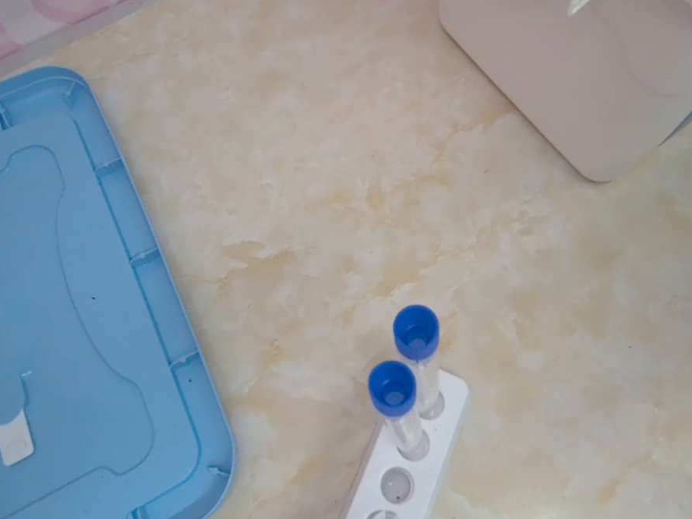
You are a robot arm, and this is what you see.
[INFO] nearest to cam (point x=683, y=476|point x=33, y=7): point x=683, y=476
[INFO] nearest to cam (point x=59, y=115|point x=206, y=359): point x=206, y=359
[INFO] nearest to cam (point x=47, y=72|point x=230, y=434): point x=230, y=434
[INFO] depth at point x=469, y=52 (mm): 405
